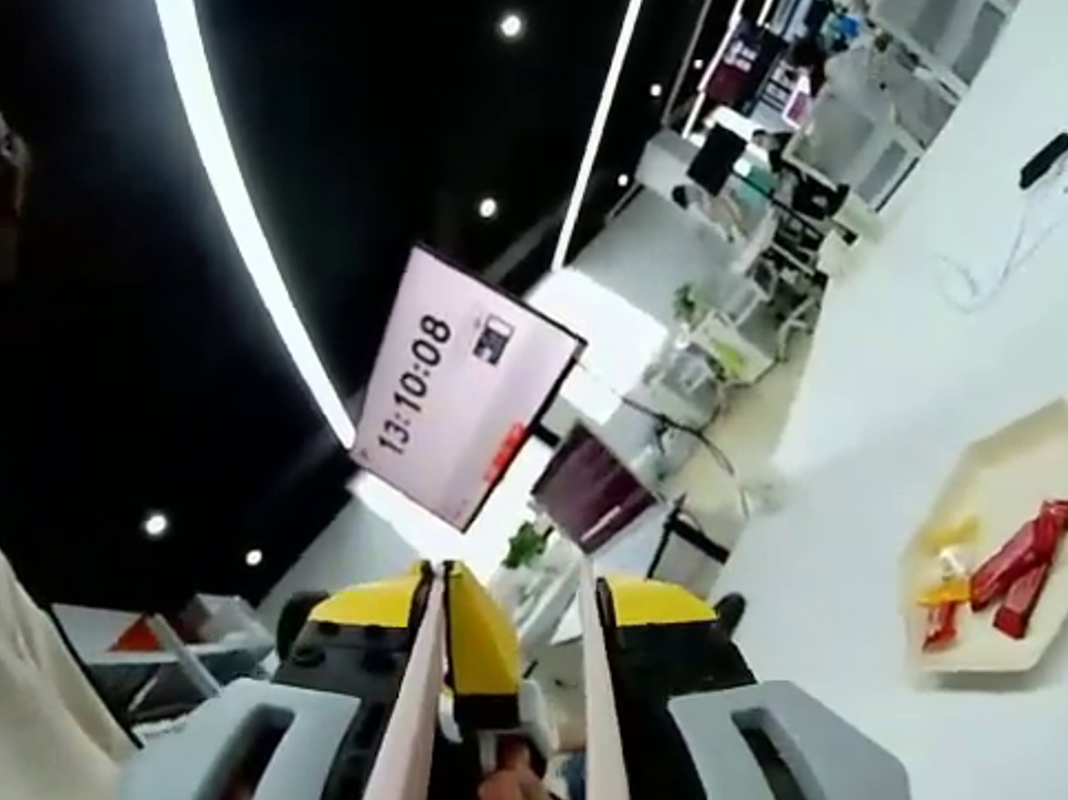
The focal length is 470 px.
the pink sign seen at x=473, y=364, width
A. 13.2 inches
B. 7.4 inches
A. 13.2 inches
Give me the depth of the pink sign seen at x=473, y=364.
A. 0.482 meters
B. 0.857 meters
B. 0.857 meters
